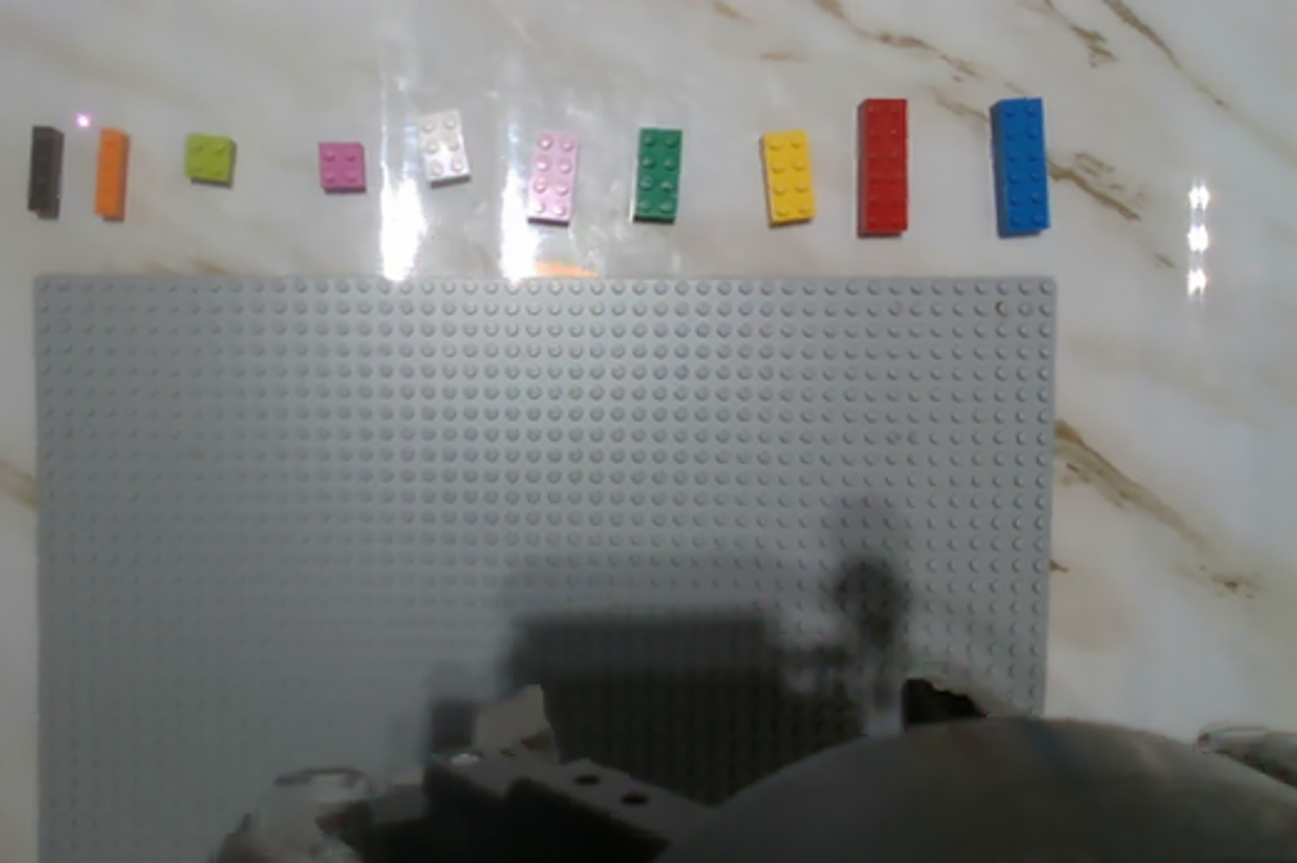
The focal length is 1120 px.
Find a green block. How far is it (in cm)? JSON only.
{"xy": [655, 199], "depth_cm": 41.8}
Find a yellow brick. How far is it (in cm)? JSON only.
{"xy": [784, 147], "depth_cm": 41.8}
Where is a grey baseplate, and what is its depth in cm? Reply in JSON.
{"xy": [663, 497], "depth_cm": 42.5}
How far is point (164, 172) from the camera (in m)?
0.424
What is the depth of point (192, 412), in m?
0.424
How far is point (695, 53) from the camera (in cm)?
42.2
